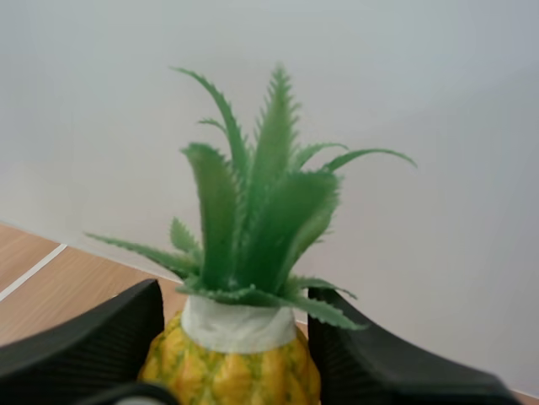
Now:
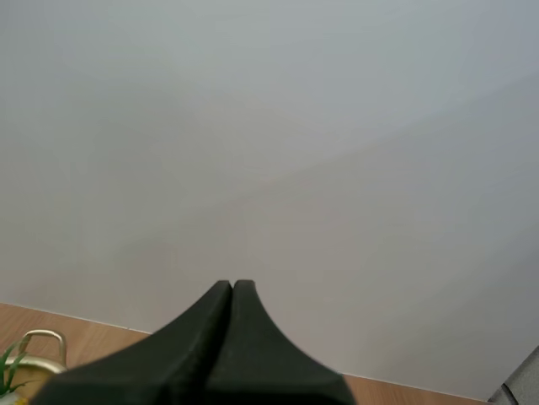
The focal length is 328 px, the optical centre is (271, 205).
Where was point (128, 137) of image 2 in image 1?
[235, 32]
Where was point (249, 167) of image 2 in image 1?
[428, 72]
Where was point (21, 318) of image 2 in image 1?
[114, 274]
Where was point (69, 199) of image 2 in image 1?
[158, 134]
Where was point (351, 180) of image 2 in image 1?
out of view
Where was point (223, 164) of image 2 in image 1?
[382, 69]
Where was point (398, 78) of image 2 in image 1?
out of view
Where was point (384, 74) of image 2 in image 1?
out of view
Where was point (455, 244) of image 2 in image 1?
out of view
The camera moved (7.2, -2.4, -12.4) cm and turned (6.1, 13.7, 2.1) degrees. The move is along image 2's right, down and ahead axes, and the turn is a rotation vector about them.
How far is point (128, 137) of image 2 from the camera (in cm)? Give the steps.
Match in image 1: (235, 32)
Lens distortion: small
Without the rotation = (235, 32) rotated by (-6.1, -13.7, -2.1) degrees = (150, 69)
Parallax in y = 69 - 137 = -68 px
Pixels from centre = 69 - 205 = -136 px
Depth = (focal length * move down - pixels from centre * move ahead) / parallax = (328 * (-2.4) - (-136) * (-12.4)) / (-68) = (-787.2 - 1686.4) / (-68) = -2473.6 / (-68) = 36.4 cm
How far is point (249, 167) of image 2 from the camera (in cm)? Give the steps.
Match in image 1: (428, 72)
Lens distortion: small
Without the rotation = (428, 72) rotated by (-6.1, -13.7, -2.1) degrees = (333, 116)
Parallax in x = 333 - 249 = 84 px
Pixels from centre = 333 - 271 = 62 px
Depth = (focal length * move right - pixels from centre * move ahead) / parallax = (328 * 7.2 - 62 * (-12.4)) / 84 = (2361.6 - (-768.8)) / 84 = 3130.4 / 84 = 37.3 cm
